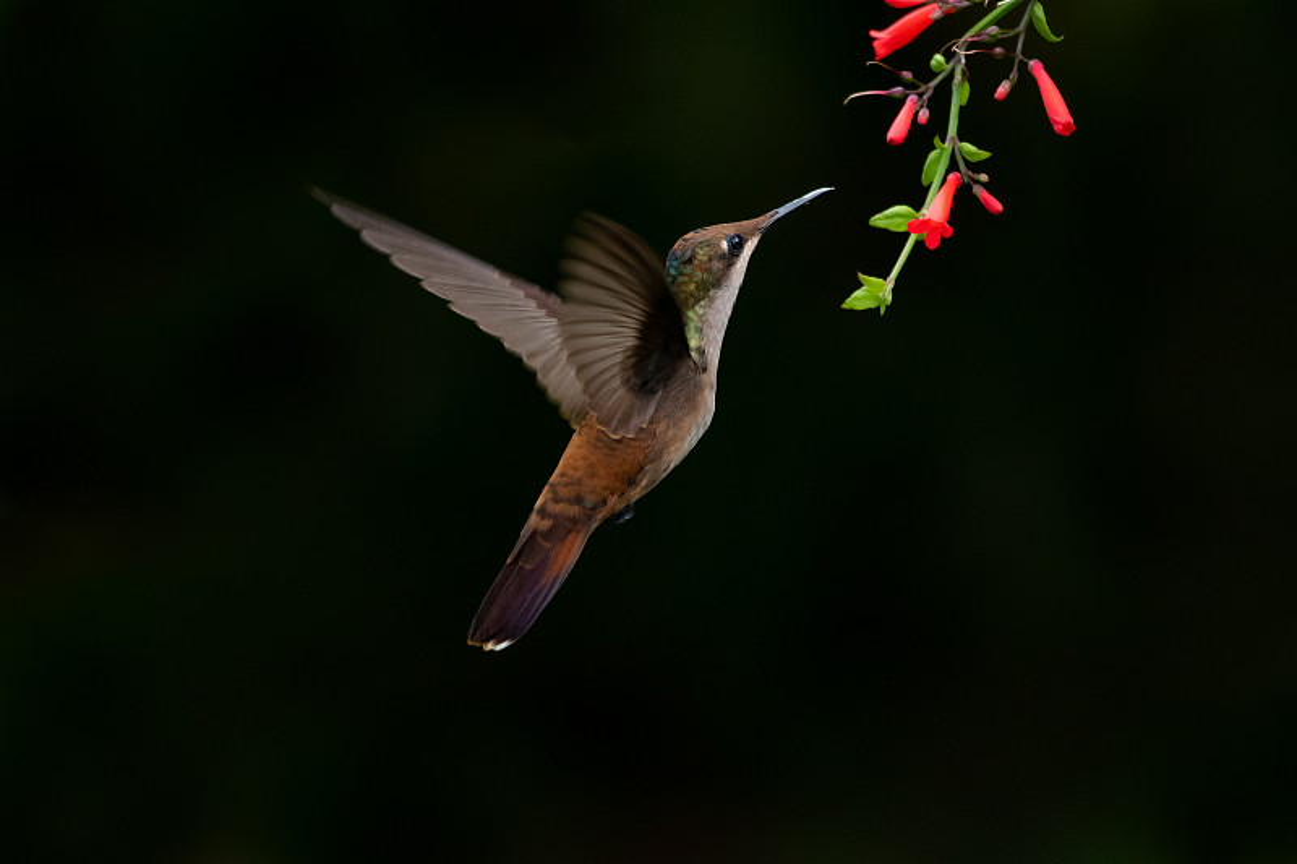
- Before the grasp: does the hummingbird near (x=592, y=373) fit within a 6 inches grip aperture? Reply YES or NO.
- YES
